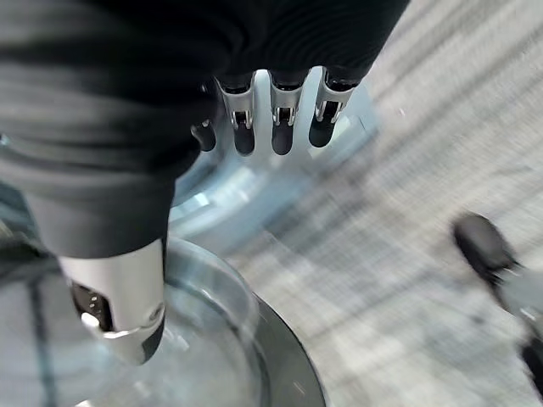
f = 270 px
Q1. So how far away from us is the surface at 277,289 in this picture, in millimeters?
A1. It's about 705 millimeters away.

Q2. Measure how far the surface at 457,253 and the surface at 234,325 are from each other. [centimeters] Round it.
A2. 56 centimeters

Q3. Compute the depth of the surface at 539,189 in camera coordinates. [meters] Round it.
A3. Close to 0.48 meters.

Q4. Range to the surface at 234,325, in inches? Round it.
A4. Its depth is about 6 inches.

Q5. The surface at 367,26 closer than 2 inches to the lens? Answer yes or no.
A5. No

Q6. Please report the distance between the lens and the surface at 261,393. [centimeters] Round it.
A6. It's roughly 15 centimeters from the lens.

